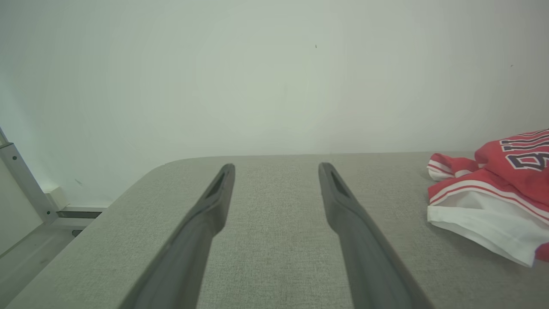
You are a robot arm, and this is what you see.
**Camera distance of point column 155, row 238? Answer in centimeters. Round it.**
28

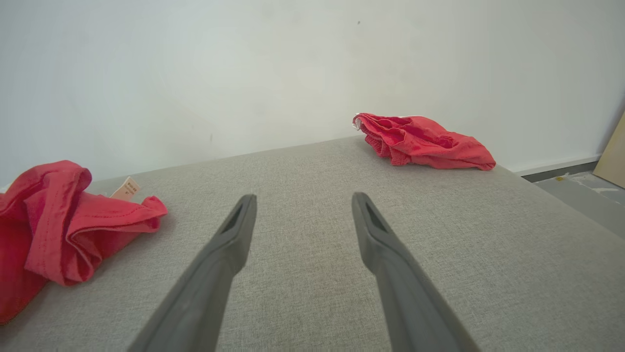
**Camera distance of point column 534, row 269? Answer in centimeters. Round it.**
19

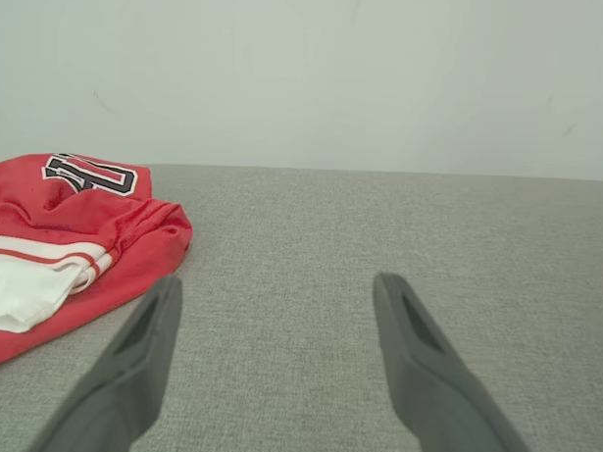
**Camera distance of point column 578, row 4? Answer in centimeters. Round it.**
54

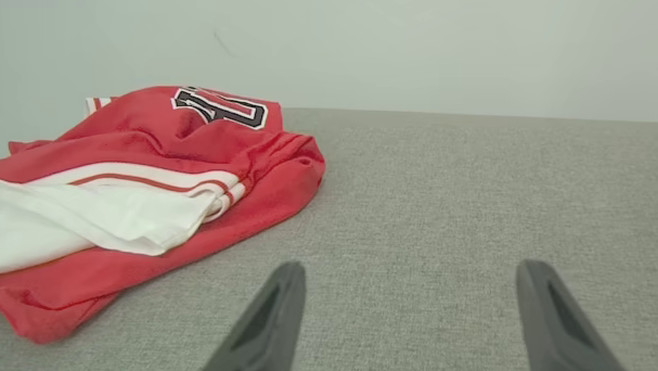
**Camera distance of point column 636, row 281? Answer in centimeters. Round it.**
24

